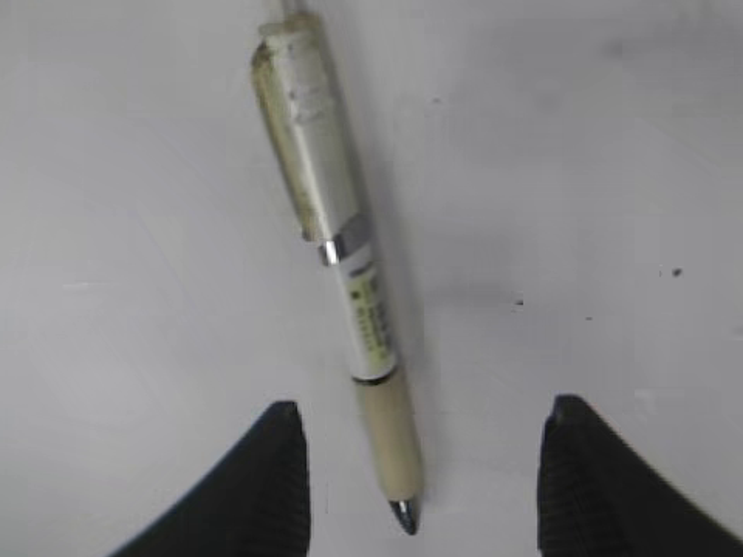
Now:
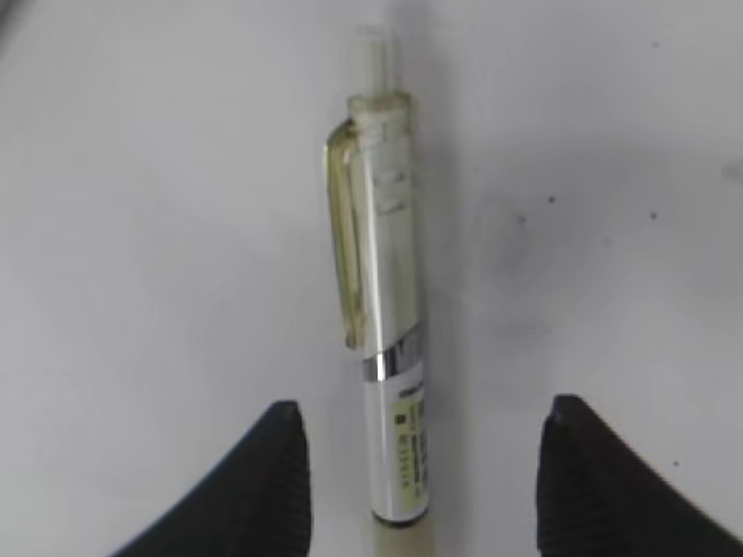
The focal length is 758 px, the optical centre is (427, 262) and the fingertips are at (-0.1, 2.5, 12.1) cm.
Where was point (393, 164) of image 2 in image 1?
[307, 79]
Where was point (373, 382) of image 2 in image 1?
[329, 266]
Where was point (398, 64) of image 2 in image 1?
out of view
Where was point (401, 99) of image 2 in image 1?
[303, 20]
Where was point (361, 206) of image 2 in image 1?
[287, 117]
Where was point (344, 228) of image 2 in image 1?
[279, 137]
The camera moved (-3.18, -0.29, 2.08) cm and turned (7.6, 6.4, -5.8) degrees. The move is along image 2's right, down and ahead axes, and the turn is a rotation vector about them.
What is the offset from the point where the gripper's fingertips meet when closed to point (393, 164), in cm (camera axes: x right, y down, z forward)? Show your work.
Same point in image 1: (307, 79)
Lens distortion: small
Without the rotation = (307, 79) rotated by (-7.6, -6.4, 5.8) degrees = (237, 164)
Shift in x = 237 - 393 = -156 px
Pixels from centre = 237 - 427 = -190 px
Depth = (focal length * move right - pixels from centre * move ahead) / shift = (758 * (-3.18) - (-190) * 2.08) / (-156) = (-2410.44 - (-395.2)) / (-156) = -2015.24 / (-156) = 12.9 cm
Right of the camera = (x - centre x) * depth / focal length = (393 - 427) * 12.9 / 758 = -0.6 cm
Down from the camera = (y - centre y) * depth / focal length = (164 - 262) * 12.9 / 758 = -1.7 cm
Offset = (right, down, depth) - fingertips = (-0.6, -1.7, 12.9) - (-0.1, 2.5, 12.1) = (-0.5, -4.2, 0.8) cm
Between the fingers? no
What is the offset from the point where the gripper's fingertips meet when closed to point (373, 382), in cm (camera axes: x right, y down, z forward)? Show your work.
Same point in image 1: (329, 266)
Lens distortion: small
Without the rotation = (329, 266) rotated by (-7.6, -6.4, 5.8) degrees = (235, 354)
Shift in x = 235 - 373 = -138 px
Pixels from centre = 235 - 427 = -192 px
Depth = (focal length * move right - pixels from centre * move ahead) / shift = (758 * (-3.18) - (-192) * 2.08) / (-138) = (-2410.44 - (-399.36)) / (-138) = -2011.08 / (-138) = 14.6 cm
Right of the camera = (x - centre x) * depth / focal length = (373 - 427) * 14.6 / 758 = -1.0 cm
Down from the camera = (y - centre y) * depth / focal length = (382 - 262) * 14.6 / 758 = 2.3 cm
Offset = (right, down, depth) - fingertips = (-1.0, 2.3, 14.6) - (-0.1, 2.5, 12.1) = (-0.9, -0.2, 2.5) cm
Between the fingers? no
